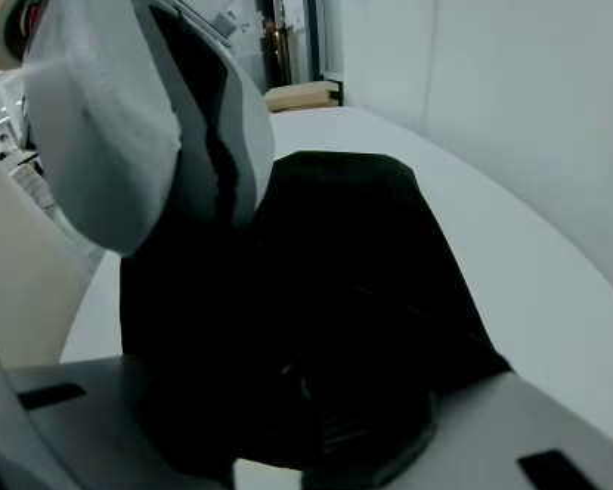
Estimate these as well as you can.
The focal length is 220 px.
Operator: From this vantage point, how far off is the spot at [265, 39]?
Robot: 86.5 inches.
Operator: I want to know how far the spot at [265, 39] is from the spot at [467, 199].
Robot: 132.0 inches.
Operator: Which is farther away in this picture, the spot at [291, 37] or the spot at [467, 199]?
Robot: The spot at [291, 37].
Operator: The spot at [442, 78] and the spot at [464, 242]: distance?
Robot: 16.8 inches.
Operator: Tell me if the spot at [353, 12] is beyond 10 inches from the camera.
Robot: Yep.
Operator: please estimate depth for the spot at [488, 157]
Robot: 14.7 inches.
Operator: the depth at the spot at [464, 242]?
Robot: 9.3 inches.
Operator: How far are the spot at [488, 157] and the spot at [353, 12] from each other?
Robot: 24.6 inches.
